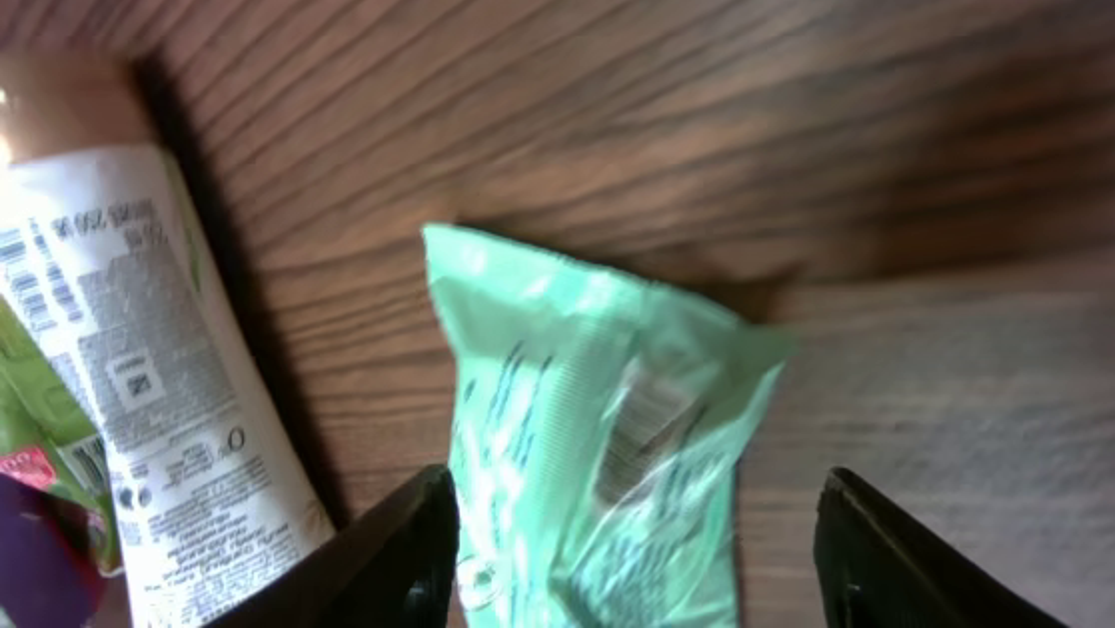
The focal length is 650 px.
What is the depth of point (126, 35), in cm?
18.1
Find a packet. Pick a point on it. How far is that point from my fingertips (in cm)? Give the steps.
Where the fingertips would meet: pixel (632, 503), depth ≈ 9.5 cm
Packet: pixel (620, 377), depth ≈ 12.4 cm
Ahead = object depth − fingertip depth = 12.4 − 9.5 = 2.9 cm
Right of the fingertips ≈ -0.2 cm
Down from the fingertips ≈ -1.3 cm
Straight-line distance = √(ahead² + right² + down²) = √(2.9² + (-0.2)² + (-1.3)²) = 3.2 cm
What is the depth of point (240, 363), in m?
0.185
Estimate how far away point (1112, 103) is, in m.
0.098
